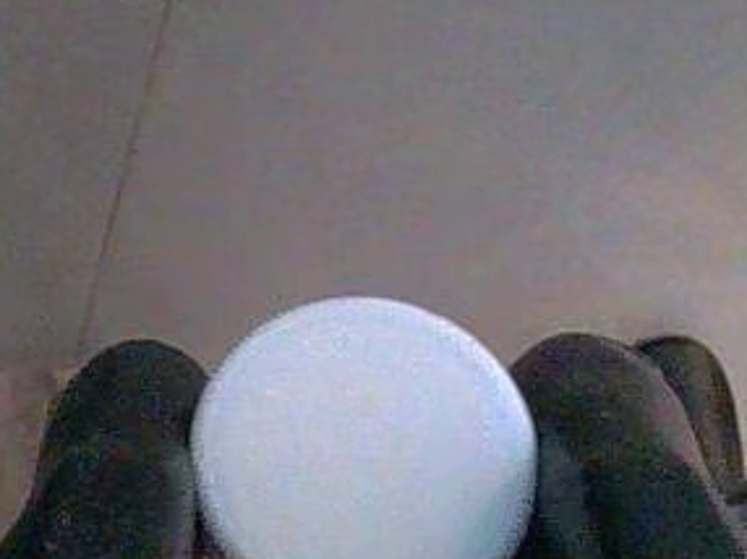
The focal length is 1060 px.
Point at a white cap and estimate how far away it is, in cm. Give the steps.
Position in the image: (361, 437)
Endpoints: (197, 463), (534, 463)
Apparent size = 534 − 197 = 337 px
True size ≈ 2.7 cm
Distance = focal length × true size / apparent size = 1060 × 2.7 / 337 = 8.5 cm
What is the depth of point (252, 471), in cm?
8.4
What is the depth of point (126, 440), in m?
0.083
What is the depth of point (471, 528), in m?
0.082
